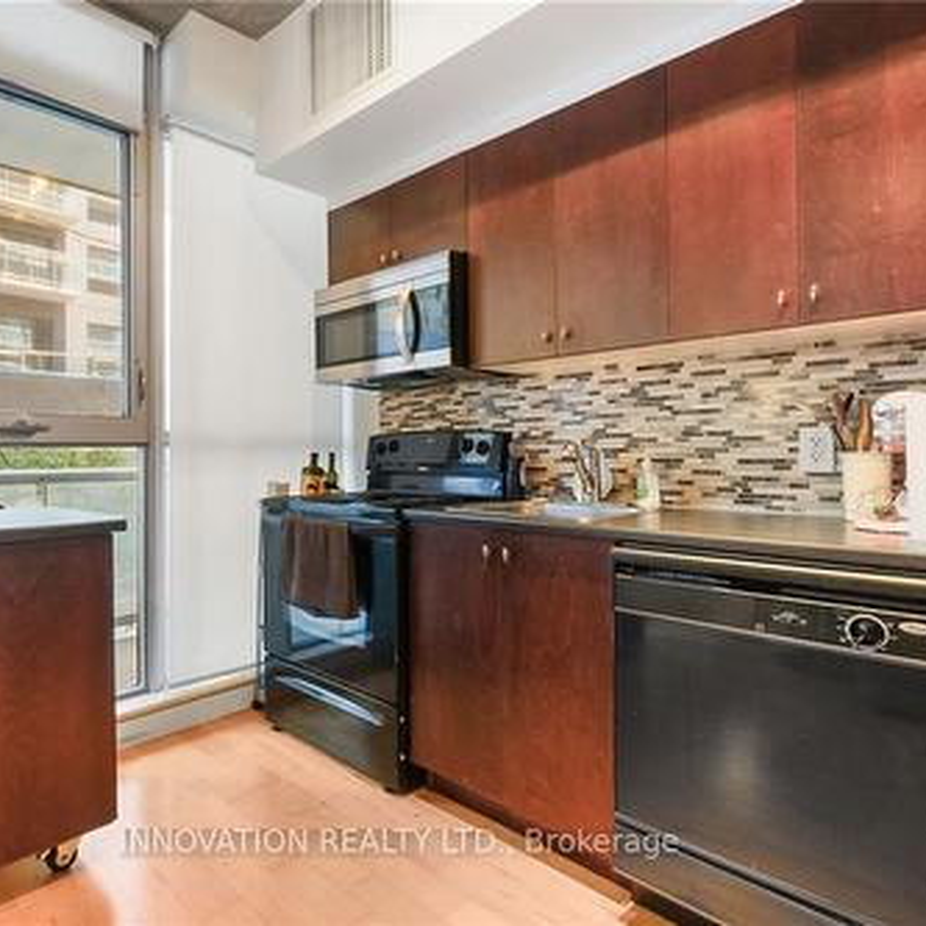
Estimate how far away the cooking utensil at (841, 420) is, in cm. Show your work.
Edges: (843, 390), (843, 449)
True size ≈ 15.1 cm
Size in the image = 449 − 390 = 59 px
Focal length ≈ 680 px
Depth = focal length × true size / size in the image = 680 × 15.1 / 59 = 174.0 cm
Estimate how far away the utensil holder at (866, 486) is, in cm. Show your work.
Edges: (865, 450), (865, 522)
True size ≈ 17.1 cm
Size in the image = 522 − 450 = 72 px
Depth = focal length × true size / size in the image = 680 × 17.1 / 72 = 161.5 cm
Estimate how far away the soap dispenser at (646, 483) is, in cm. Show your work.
Edges: (648, 457), (648, 511)
True size ≈ 17.1 cm
Size in the image = 511 − 457 = 54 px
Depth = focal length × true size / size in the image = 680 × 17.1 / 54 = 215.3 cm
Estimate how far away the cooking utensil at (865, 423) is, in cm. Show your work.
Edges: (864, 397), (863, 450)
True size ≈ 13.1 cm
Size in the image = √((864 − 863)² + (450 − 397)²) = 53 px
Depth = focal length × true size / size in the image = 680 × 13.1 / 53 = 168.1 cm
